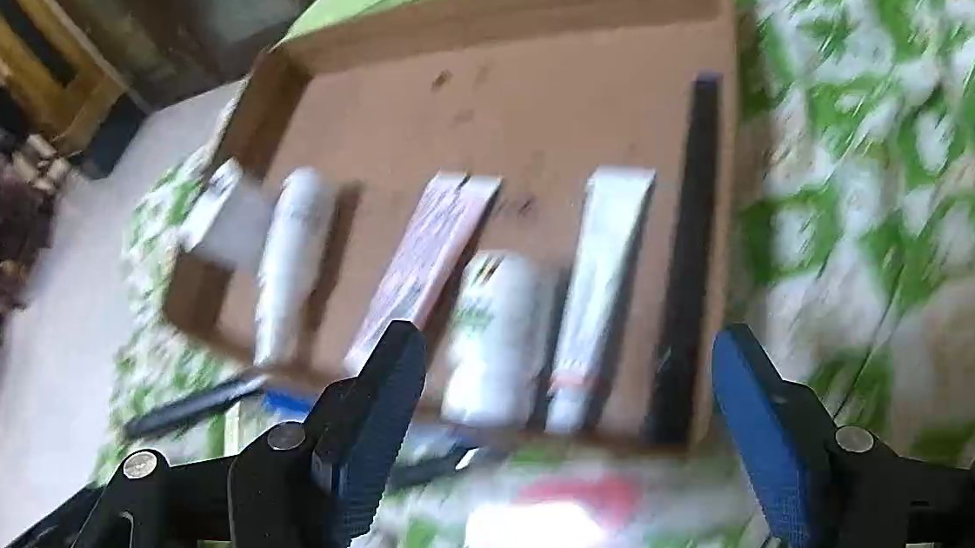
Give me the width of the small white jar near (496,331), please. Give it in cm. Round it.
To fit around the small white jar near (496,331), the fingers should spread 4 cm.
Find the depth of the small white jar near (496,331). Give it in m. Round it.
The small white jar near (496,331) appears at a camera distance of 0.18 m.
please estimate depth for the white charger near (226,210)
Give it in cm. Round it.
The estimated depth of the white charger near (226,210) from the camera is 23 cm.
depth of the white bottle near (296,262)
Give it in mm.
From the viewpoint of this photo, the white bottle near (296,262) is 236 mm away.
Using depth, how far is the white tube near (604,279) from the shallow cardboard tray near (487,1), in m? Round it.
As the crow flies, the white tube near (604,279) to the shallow cardboard tray near (487,1) is 0.16 m.
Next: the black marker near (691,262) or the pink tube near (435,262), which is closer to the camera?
Comparing the black marker near (691,262) and the pink tube near (435,262), the smaller distance from the camera belongs to the black marker.
